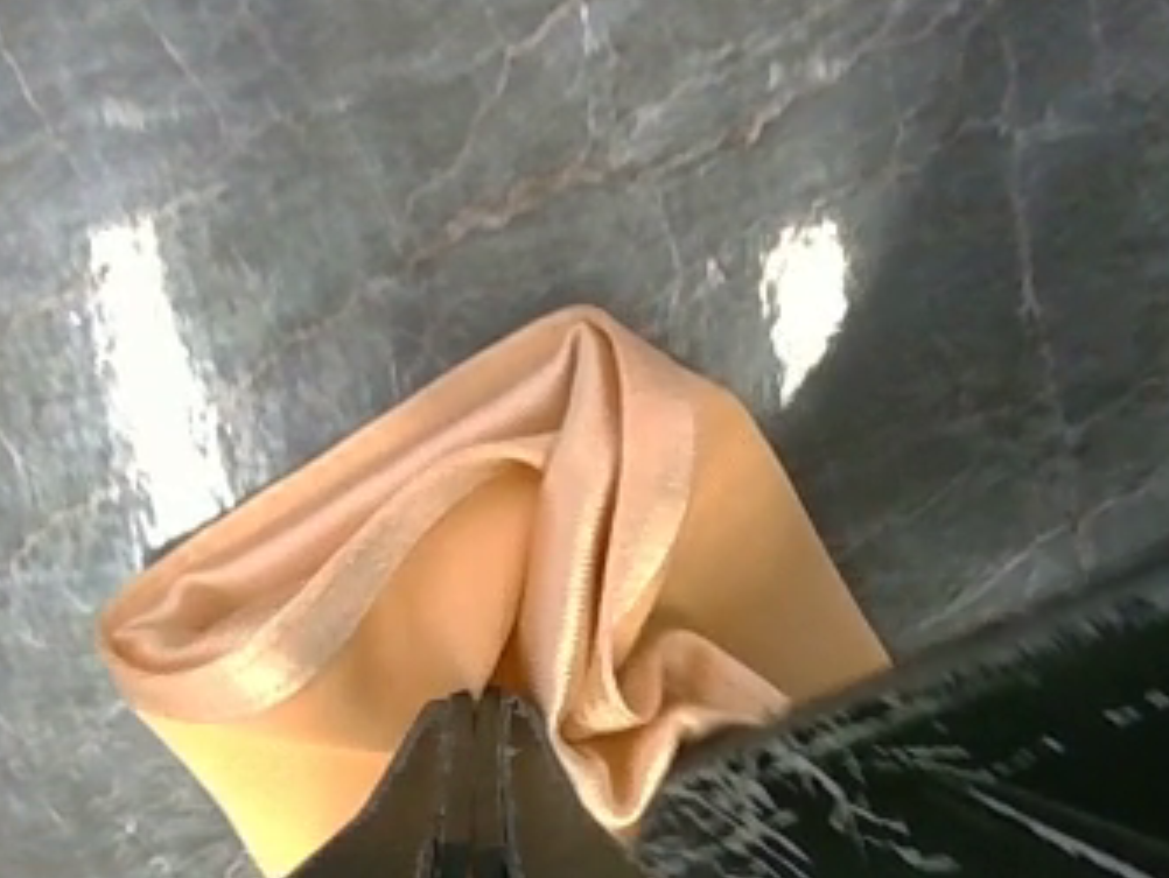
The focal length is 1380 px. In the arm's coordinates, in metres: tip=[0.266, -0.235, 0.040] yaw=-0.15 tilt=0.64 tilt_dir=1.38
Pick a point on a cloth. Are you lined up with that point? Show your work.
Cloth: at (568, 522)
Where the gripper would land if lowered straight down: (475, 685)
Error right in the image ≈ 0.011 m
Error up in the image ≈ 0.021 m
Image right, in the arm's axes = (cos(yaw), sin(yaw)) = (cos(-0.15), sin(-0.15)) = (0.989, -0.149)
Image up, in the arm's axes = (-sin(yaw), cos(yaw)) = (0.149, 0.989)
Move = error right * image right + error up * image up = 0.011 * (0.989, -0.149) + 0.021 * (0.149, 0.989) = (0.014, 0.019) m
Goal = tip + move = (0.266, -0.235) + (0.014, 0.019) = (0.280, -0.216) m
Length of the move = sqrt(0.014^2 + 0.019^2) = 0.024 m
Lined up (within 0.02 m)? 0.024 >= 0.02, so no
